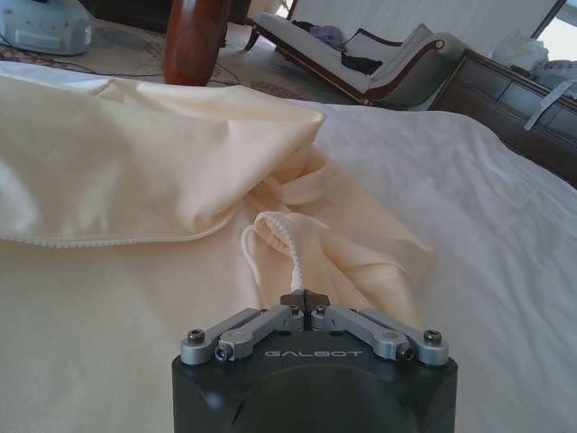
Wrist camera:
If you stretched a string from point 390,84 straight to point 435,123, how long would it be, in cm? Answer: approximately 188.0 cm
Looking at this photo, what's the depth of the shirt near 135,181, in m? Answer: approximately 0.266 m
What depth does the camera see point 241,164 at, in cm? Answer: approximately 28.8 cm
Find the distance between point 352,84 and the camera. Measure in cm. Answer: approximately 289.1 cm
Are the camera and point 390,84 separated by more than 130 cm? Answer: yes
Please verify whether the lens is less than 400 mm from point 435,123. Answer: no
